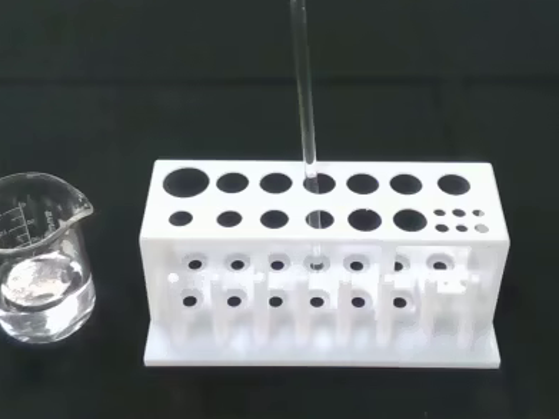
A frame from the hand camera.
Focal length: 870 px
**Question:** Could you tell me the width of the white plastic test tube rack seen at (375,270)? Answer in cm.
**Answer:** I'd estimate 13.0 cm.

